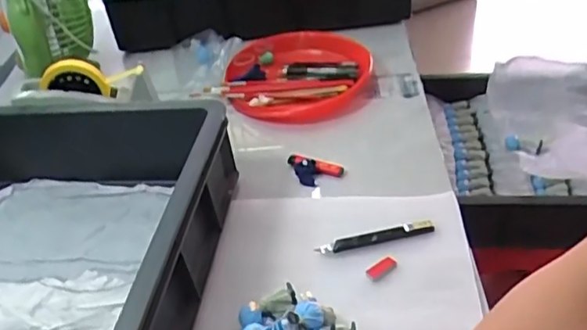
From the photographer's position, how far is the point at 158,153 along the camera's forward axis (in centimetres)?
76.4

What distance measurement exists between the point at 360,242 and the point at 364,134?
0.215 m

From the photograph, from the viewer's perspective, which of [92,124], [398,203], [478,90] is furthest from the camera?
[478,90]

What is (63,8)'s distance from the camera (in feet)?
3.148

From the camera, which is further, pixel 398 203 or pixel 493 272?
pixel 493 272

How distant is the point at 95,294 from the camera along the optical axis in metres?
0.621

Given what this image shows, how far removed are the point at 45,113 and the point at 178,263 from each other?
0.330m

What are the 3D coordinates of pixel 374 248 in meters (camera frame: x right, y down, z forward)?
(0.093, 0.095, 0.634)

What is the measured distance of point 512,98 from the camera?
1066 millimetres

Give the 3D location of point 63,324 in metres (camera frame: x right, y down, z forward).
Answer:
(-0.246, 0.171, 0.593)

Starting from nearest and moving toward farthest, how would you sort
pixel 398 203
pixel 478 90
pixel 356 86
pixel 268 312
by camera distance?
pixel 268 312 → pixel 398 203 → pixel 356 86 → pixel 478 90

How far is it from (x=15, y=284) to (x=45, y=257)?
4.6cm

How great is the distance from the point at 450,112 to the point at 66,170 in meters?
0.723

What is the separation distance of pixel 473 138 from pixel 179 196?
0.662m

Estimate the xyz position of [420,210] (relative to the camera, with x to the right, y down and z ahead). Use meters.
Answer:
(0.152, 0.055, 0.662)

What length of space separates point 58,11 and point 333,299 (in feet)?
2.270

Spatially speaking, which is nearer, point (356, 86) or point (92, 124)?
point (92, 124)

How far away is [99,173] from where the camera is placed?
2.644 feet

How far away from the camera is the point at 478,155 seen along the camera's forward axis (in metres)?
1.010

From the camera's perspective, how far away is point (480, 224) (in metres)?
0.908

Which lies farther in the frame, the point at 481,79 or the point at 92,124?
the point at 481,79

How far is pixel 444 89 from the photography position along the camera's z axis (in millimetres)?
1106

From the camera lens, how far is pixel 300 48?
40.20 inches
